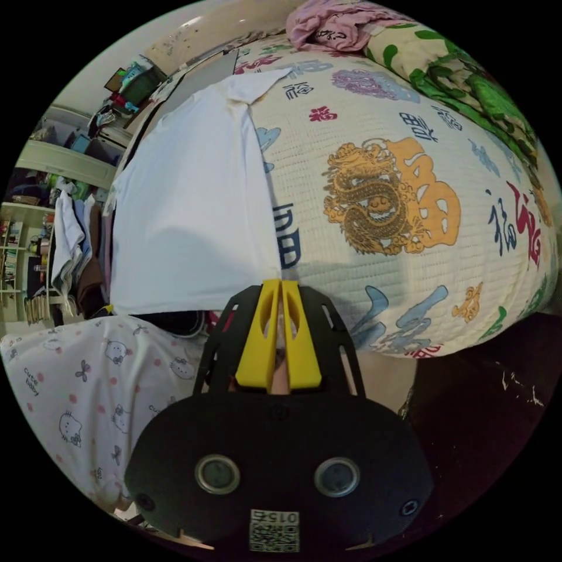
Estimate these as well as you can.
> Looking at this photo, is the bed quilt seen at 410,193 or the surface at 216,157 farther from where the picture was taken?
The surface at 216,157
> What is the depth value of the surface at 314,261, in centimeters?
About 25.8 cm
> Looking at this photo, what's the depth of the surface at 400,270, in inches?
About 8.4 in
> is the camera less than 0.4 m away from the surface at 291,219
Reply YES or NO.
YES
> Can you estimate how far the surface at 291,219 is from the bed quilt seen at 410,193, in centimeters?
About 20.7 cm
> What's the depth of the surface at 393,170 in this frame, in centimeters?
About 19.7 cm
